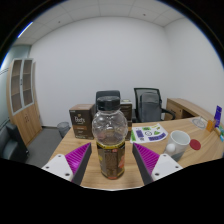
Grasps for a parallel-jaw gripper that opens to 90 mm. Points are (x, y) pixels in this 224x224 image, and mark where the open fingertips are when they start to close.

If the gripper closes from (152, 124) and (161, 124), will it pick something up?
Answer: No

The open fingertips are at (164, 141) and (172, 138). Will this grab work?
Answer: No

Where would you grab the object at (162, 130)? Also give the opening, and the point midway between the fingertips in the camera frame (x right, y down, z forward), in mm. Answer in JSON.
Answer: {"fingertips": [[155, 130], [165, 129]], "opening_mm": 63, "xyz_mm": [263, 102, 421]}

